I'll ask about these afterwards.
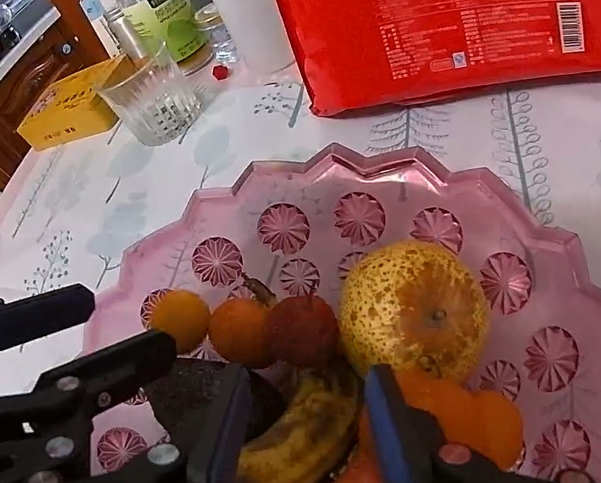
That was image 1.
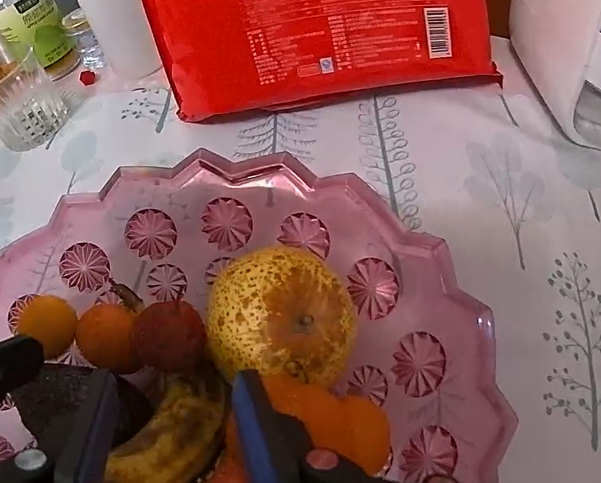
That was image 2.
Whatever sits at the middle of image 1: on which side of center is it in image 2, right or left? Left.
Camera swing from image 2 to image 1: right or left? Left.
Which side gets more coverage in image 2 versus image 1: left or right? Right.
